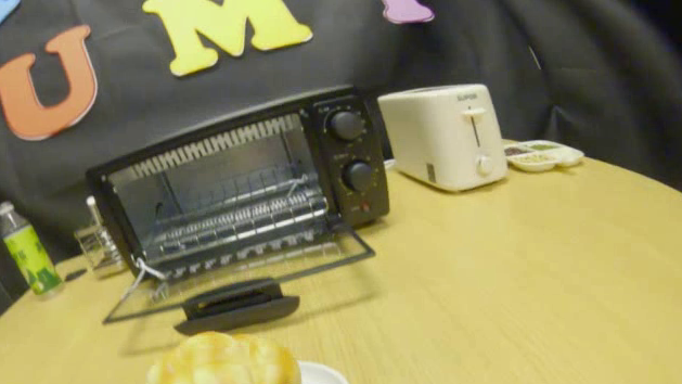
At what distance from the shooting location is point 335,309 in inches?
11.43

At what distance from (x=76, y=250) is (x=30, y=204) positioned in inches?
7.38

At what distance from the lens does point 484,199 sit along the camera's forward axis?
0.483 metres

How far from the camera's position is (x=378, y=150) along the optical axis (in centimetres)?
39.7

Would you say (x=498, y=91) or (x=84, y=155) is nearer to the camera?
(x=84, y=155)

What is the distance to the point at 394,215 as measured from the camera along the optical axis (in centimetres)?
49.9

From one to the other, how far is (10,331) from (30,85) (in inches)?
27.48

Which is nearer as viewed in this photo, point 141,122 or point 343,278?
point 343,278

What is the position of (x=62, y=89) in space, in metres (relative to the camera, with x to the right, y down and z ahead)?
(-0.622, -0.336, 0.637)

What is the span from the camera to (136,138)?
0.691 m

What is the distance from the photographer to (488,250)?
33.8 centimetres

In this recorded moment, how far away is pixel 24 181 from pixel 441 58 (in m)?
1.120

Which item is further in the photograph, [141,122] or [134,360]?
[141,122]

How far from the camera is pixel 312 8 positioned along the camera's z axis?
0.771 metres

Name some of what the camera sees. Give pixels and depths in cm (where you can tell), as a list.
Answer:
- light wooden table (497,328): 21.9 cm
- black toaster oven (245,182)
- white pop-up toaster (445,136): 46.1 cm
- small clear container (99,243)
- green label (26,248): 40.9 cm

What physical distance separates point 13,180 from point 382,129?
91.8 centimetres

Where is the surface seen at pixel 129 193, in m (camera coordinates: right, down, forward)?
(-0.265, -0.007, 0.396)

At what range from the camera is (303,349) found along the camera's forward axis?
240mm
